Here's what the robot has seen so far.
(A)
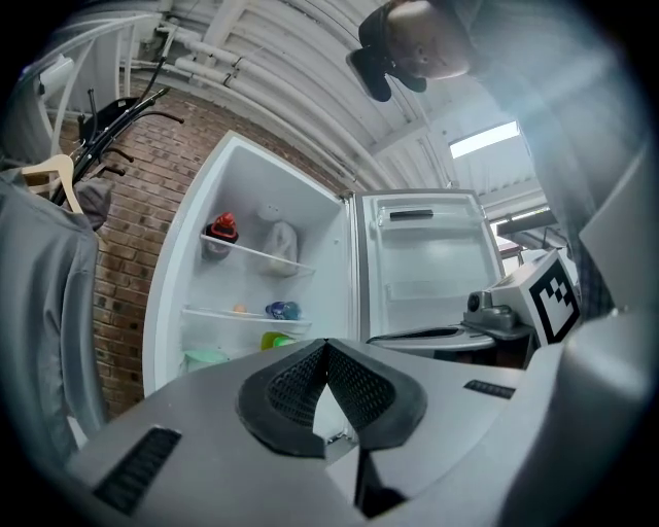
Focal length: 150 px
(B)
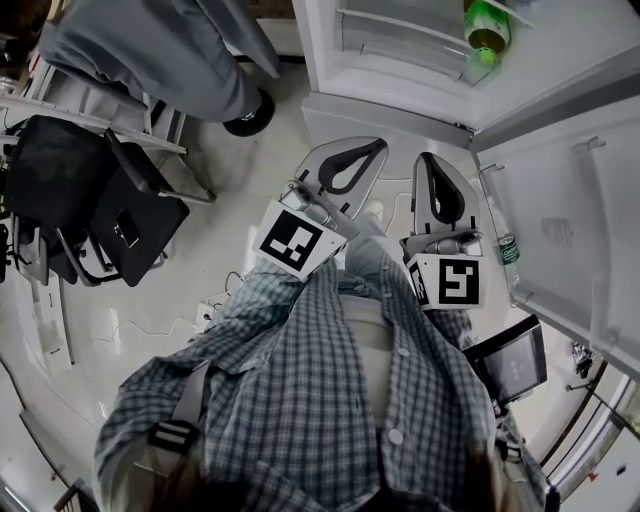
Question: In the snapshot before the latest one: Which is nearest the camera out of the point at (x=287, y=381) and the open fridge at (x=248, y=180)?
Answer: the point at (x=287, y=381)

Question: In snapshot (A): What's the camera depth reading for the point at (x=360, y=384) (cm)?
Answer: 6.4 cm

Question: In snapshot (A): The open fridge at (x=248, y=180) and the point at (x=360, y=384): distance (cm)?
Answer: 56.0 cm

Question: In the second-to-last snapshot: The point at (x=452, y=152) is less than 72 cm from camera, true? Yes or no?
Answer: no

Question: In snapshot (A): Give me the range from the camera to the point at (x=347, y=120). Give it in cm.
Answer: 133.2 cm

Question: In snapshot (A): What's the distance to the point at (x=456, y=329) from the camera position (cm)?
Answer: 12.0 cm

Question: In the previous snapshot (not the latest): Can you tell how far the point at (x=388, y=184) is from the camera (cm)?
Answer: 173.0 cm

